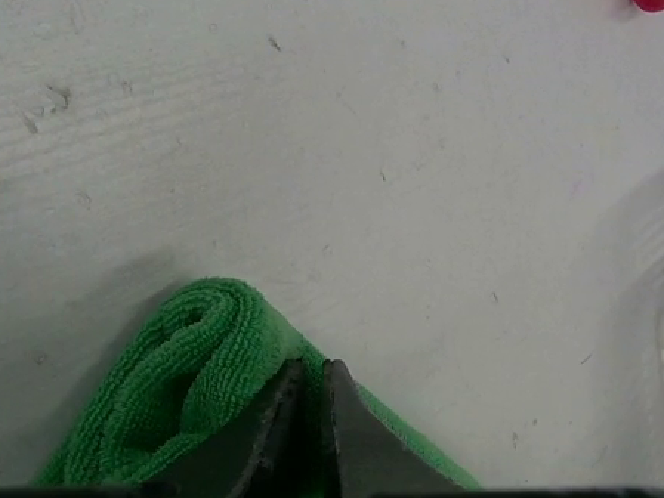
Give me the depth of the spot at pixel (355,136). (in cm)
18.1 cm
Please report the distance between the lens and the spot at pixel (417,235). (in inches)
7.9 in
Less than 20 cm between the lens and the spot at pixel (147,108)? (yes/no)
yes
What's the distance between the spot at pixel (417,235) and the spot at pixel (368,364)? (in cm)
4.7 cm
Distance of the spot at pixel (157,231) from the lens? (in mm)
144 mm
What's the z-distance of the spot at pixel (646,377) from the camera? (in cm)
31.9 cm
